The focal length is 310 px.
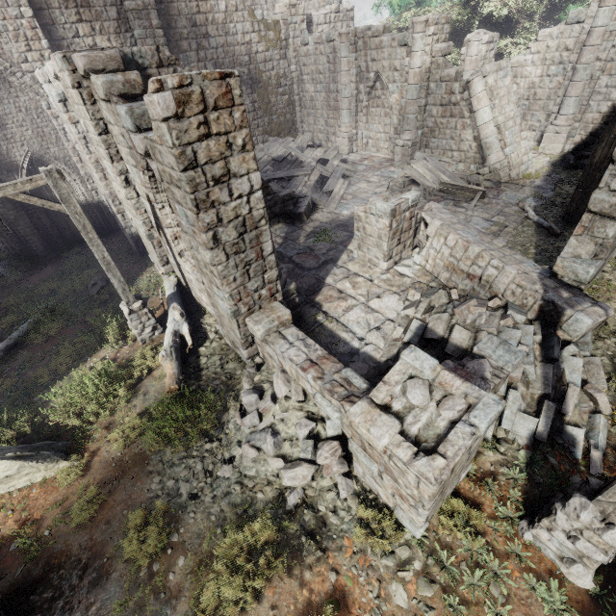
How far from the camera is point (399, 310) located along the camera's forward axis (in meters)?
8.20

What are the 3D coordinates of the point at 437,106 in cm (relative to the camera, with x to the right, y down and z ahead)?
(632, -984, 1503)

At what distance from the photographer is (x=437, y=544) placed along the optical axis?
173 inches

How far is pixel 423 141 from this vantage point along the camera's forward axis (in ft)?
53.9

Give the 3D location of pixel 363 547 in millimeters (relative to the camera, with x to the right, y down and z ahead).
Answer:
(814, 3516, 4527)

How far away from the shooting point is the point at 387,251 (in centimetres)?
911

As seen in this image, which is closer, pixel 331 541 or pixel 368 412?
pixel 368 412

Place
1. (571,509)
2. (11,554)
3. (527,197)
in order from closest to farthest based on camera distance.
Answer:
1. (571,509)
2. (11,554)
3. (527,197)

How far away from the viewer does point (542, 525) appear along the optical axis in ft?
13.4

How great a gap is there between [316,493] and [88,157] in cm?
1372

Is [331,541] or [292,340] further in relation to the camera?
[292,340]

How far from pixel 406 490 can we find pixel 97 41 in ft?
68.9

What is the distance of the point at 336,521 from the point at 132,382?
5812 mm

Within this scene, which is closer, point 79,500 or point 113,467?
point 79,500

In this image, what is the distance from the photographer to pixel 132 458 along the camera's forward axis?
6.17 metres

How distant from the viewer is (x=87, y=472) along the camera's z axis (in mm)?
6094

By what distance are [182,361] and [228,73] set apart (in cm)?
639

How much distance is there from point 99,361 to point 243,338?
15.0 ft

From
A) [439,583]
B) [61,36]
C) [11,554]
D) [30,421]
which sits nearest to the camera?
[439,583]

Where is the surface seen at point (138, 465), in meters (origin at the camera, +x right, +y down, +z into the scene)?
(-3.33, 3.08, 6.03)

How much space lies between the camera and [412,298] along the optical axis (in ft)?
27.9

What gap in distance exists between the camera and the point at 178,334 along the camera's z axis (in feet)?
27.8

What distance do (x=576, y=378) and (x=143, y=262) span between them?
1514 centimetres
